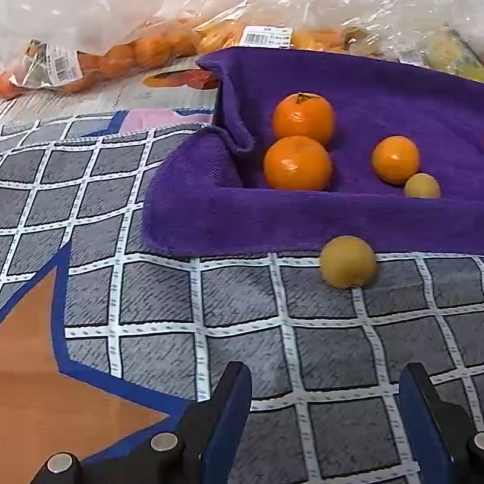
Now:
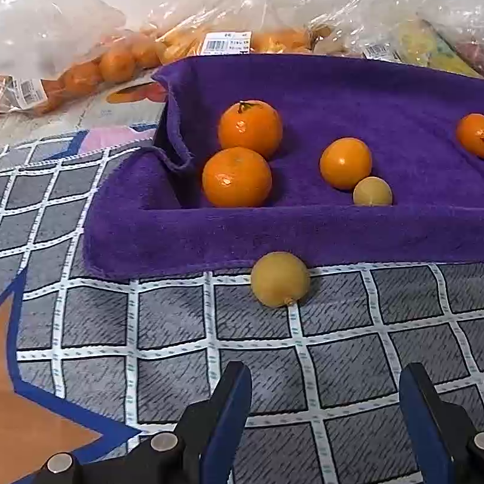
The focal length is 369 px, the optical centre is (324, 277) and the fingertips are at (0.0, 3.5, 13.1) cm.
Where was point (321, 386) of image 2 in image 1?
[389, 363]
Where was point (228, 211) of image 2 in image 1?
[303, 194]
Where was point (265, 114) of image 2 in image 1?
[321, 106]
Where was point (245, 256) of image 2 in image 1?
[310, 239]
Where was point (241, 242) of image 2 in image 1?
[311, 225]
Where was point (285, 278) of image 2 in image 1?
[354, 261]
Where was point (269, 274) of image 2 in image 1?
[339, 256]
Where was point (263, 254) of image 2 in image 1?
[331, 237]
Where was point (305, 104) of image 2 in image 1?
[347, 102]
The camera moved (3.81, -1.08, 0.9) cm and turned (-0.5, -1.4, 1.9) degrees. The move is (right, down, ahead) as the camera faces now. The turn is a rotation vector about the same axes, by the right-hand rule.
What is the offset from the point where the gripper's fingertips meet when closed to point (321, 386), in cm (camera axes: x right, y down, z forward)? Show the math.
Match in image 1: (389, 363)
Lens distortion: small
With the camera's turn undone = (389, 363) rotated by (0.5, 1.4, -1.9) degrees = (401, 358)
Shift in x = 401 − 321 = 80 px
Pixels from centre = 401 − 324 = 77 px
Depth = (focal length × move right − pixels from centre × move ahead) ÷ shift = (369 × 3.81 − 77 × 0.9) ÷ 80 = (1405.89 − 69.3) ÷ 80 = 1336.59 ÷ 80 = 16.7 cm
Right of the camera ≈ -0.2 cm
Down from the camera ≈ 5.1 cm
Offset = (right, down, depth) − fingertips = (-0.2, 5.1, 16.7) − (0.0, 3.5, 13.1) = (-0.2, 1.6, 3.6) cm
Is that point where the fingertips would close? no
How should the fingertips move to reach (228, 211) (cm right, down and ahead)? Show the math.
Match in image 1: (303, 194)
Lens distortion: small
With the camera's turn undone = (303, 194) rotated by (0.5, 1.4, -1.9) degrees = (309, 191)
Shift in x = 309 − 228 = 81 px
Pixels from centre = 309 − 324 = -15 px
Depth = (focal length × move right − pixels from centre × move ahead) ÷ shift = (369 × 3.81 − (-15) × 0.9) ÷ 81 = (1405.89 − (-13.5)) ÷ 81 = 1419.39 ÷ 81 = 17.5 cm
Right of the camera ≈ -4.7 cm
Down from the camera ≈ -3.3 cm
Offset = (right, down, depth) − fingertips = (-4.7, -3.3, 17.5) − (0.0, 3.5, 13.1) = (-4.7, -6.8, 4.4) cm
Is that point where the fingertips would close? no
